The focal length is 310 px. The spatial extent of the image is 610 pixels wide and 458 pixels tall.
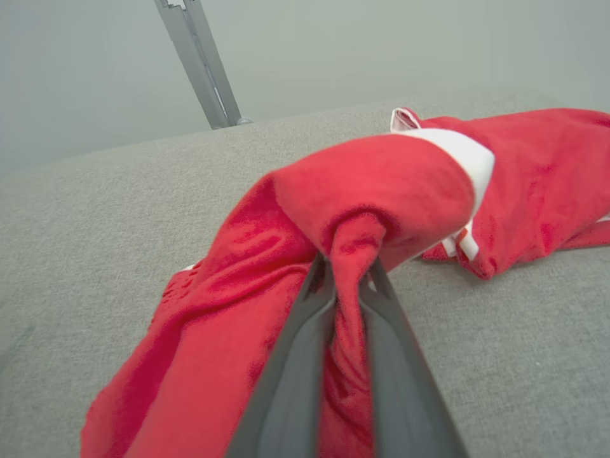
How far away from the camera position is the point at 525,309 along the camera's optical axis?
0.16 metres

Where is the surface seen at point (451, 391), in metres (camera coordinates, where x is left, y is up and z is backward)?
(-0.072, -0.080, -0.146)

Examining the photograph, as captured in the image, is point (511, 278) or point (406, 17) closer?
point (511, 278)

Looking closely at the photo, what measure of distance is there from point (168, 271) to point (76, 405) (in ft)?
0.29

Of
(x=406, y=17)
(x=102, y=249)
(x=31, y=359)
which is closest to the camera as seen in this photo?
(x=31, y=359)

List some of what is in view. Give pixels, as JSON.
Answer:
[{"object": "garment", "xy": [248, 331]}]

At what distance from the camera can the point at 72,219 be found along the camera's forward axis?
11.73 inches

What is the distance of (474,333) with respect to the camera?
0.16 meters

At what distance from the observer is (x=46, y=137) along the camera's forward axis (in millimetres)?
701

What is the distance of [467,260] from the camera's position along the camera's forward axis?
0.567ft

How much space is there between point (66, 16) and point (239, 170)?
0.52 metres

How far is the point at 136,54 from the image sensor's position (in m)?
0.59

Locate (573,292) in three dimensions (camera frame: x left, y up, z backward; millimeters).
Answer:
(-156, -37, -165)

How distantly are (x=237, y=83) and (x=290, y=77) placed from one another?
10.5cm

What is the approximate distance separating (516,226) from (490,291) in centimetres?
4.2

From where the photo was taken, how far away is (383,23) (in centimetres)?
54.3

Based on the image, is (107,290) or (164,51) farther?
(164,51)

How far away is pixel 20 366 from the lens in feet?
0.66
